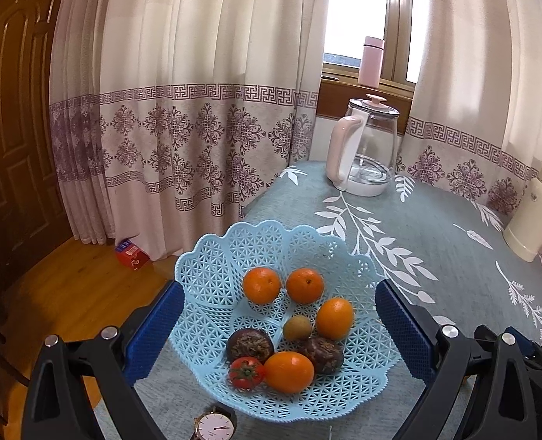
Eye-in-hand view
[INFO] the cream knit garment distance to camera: no cream knit garment in view
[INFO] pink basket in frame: no
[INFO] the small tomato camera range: 14.1 cm
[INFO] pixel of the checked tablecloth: checked tablecloth not found
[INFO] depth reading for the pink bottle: 53.0 cm
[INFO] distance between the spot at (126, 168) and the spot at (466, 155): 135.7 cm
